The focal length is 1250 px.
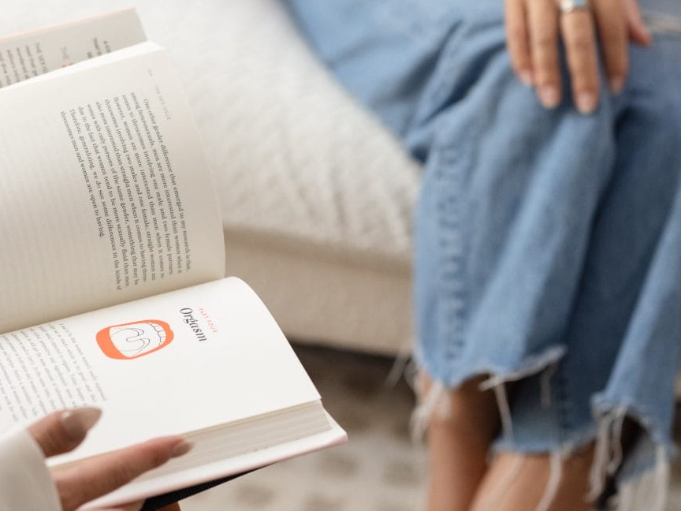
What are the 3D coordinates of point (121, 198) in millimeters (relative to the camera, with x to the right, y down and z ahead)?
(-125, -33, 711)

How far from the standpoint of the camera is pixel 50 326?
0.71 m

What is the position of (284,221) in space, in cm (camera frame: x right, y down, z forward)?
(-6, -3, 125)

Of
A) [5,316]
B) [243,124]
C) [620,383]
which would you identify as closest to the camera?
[5,316]

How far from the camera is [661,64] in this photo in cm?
114

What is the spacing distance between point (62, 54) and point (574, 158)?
17.7 inches

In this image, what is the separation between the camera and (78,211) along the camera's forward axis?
71 centimetres

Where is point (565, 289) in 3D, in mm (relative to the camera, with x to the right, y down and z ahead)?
(187, 28, 1053)

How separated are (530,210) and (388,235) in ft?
0.68

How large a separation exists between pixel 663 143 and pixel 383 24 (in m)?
0.30

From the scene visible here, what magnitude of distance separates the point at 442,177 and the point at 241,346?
45 centimetres

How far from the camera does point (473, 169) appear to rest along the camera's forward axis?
1.08 meters

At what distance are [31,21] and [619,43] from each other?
23.8 inches

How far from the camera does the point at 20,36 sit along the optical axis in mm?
800

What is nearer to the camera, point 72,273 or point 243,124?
point 72,273

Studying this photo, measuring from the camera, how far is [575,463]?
1.09 m

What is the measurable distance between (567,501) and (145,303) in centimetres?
52

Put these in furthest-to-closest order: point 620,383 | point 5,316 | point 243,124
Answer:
point 243,124
point 620,383
point 5,316

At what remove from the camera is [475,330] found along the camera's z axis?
1.07 m

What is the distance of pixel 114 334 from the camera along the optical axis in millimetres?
689

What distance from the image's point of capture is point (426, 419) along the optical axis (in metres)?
1.17

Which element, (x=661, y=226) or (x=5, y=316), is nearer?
(x=5, y=316)
